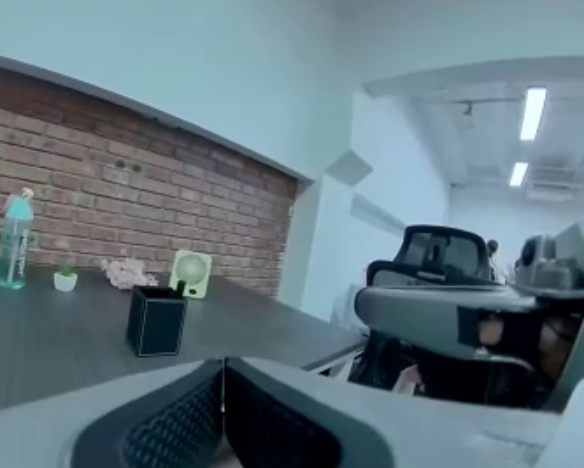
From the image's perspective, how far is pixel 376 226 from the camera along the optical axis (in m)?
2.778

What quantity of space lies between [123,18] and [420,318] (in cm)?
121.8

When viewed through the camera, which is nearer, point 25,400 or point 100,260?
point 25,400

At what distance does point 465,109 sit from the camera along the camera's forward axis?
3.089 m

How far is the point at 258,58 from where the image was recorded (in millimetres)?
1228

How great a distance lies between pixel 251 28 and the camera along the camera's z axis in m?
1.169

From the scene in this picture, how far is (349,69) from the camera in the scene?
1755 millimetres

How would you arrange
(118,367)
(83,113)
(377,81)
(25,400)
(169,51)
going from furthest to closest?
1. (377,81)
2. (169,51)
3. (83,113)
4. (118,367)
5. (25,400)

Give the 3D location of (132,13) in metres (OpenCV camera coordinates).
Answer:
(-0.561, -0.862, 0.708)

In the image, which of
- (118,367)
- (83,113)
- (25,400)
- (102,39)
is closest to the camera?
(25,400)

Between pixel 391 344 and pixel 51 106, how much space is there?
1.582m

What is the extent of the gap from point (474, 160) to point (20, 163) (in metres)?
6.171

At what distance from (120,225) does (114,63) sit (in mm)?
633

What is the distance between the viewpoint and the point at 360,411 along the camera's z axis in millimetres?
72

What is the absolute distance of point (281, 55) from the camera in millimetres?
1354

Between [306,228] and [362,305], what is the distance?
60.69 inches

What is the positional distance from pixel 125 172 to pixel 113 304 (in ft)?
1.893

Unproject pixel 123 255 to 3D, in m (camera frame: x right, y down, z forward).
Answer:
(-0.689, 0.091, 0.947)

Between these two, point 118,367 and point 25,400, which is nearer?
point 25,400

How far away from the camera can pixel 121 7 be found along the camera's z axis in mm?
671

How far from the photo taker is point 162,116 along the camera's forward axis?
0.933m

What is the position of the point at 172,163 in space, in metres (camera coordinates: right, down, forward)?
(-0.525, -0.320, 1.078)

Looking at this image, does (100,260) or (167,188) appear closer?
(100,260)
